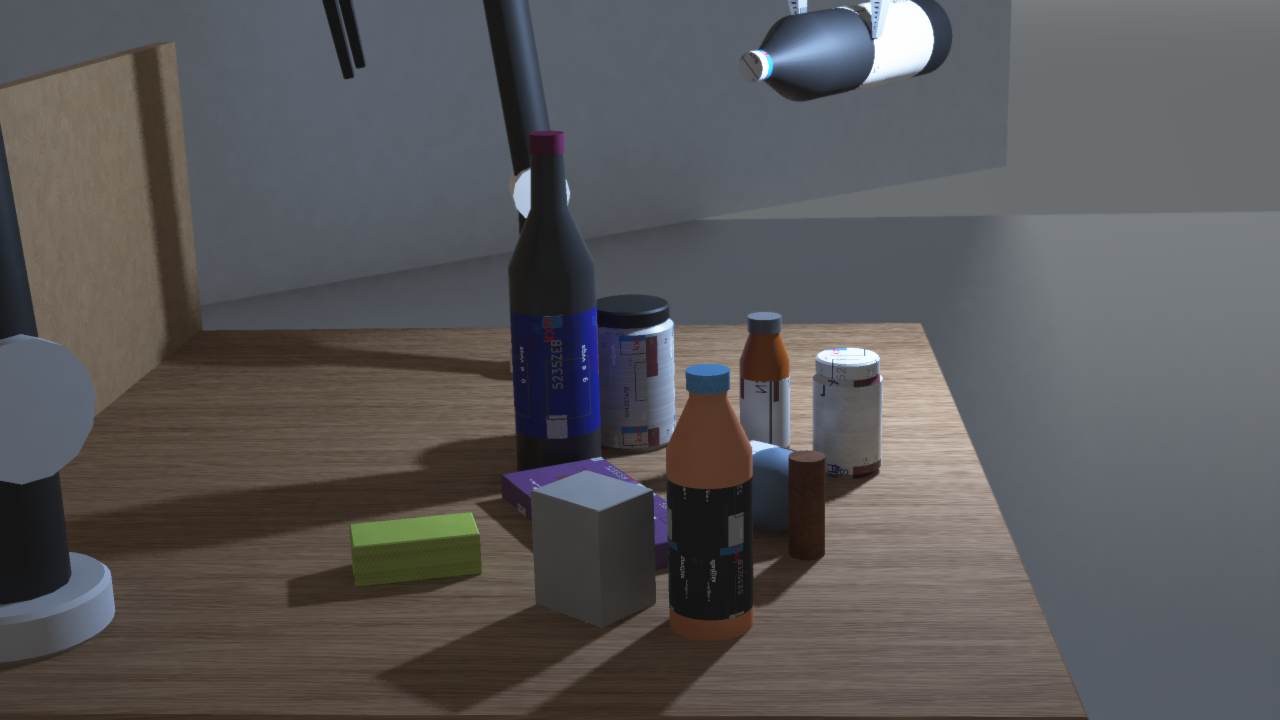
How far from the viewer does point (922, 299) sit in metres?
4.68

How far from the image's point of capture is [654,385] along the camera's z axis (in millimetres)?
1539

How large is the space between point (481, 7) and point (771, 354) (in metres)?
3.91

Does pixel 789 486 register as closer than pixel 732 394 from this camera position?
Yes

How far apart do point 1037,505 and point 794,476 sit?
1.94 meters

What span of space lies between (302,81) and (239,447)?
3453 mm

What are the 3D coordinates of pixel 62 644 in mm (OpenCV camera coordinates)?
(-398, 196, 1164)

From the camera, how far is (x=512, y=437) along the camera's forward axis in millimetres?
1608

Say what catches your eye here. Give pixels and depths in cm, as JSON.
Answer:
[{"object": "bottle", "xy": [709, 513], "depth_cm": 113.8}, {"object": "block", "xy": [415, 549], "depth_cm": 126.9}]

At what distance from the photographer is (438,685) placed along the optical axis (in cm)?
110.7

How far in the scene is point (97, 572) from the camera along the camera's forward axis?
1.22 metres

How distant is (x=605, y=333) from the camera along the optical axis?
152.7 centimetres

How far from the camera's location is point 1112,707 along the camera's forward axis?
7.708ft

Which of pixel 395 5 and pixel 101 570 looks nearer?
pixel 101 570

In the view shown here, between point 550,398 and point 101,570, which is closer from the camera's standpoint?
point 101,570

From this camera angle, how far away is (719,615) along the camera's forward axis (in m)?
1.16

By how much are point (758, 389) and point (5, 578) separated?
0.64 meters

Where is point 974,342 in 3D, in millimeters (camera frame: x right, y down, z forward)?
(836, -44, 4229)
